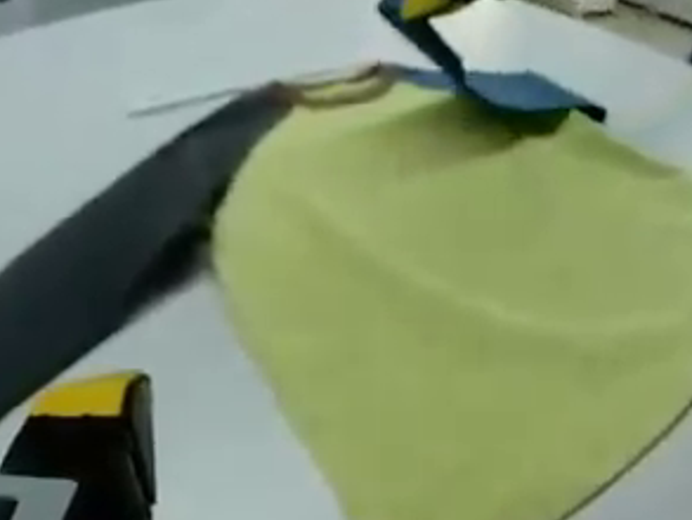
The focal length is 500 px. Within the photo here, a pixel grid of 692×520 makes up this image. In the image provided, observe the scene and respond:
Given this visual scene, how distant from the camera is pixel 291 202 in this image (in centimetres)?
34.0

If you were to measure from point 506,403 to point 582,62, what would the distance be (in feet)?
1.744

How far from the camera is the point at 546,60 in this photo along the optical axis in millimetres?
568

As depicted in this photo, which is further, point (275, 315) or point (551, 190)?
point (551, 190)

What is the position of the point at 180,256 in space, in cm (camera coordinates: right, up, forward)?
(-10.4, -0.1, 30.5)

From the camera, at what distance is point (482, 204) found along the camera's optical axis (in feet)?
1.096

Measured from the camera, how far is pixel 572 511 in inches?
6.88

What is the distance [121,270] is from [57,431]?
0.223 meters

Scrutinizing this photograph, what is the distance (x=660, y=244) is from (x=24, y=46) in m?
0.981

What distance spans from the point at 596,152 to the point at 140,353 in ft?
1.226

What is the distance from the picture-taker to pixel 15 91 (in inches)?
21.56

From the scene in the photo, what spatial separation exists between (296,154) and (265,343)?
18.3cm

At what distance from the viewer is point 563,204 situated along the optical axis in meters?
0.330

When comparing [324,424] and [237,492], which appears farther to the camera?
[324,424]

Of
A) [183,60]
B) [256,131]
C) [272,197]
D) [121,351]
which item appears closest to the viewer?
[121,351]

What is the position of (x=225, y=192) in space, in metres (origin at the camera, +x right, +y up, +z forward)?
(-0.087, 0.045, 0.350)

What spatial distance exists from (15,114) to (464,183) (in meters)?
0.516

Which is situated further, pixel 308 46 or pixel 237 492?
pixel 308 46

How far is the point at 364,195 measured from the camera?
34.6cm

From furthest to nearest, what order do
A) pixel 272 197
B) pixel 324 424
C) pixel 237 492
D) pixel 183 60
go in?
pixel 183 60 > pixel 272 197 > pixel 324 424 > pixel 237 492

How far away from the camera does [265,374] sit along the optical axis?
0.239m

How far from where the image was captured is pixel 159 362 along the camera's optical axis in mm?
244

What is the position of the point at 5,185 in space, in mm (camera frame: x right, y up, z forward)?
(-307, 48, 371)
